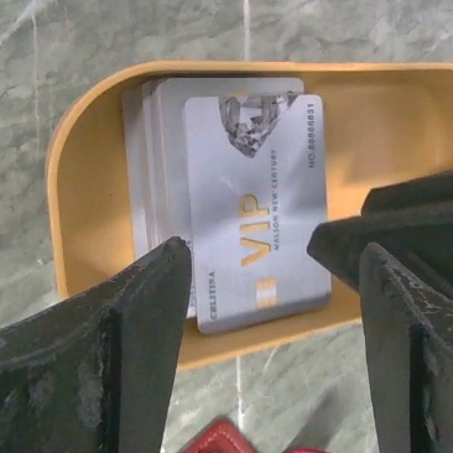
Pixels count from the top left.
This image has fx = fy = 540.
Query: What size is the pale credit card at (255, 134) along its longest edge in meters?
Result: Somewhere around 0.085 m.
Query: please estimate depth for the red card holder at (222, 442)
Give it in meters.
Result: The red card holder at (222, 442) sits about 0.236 m away.
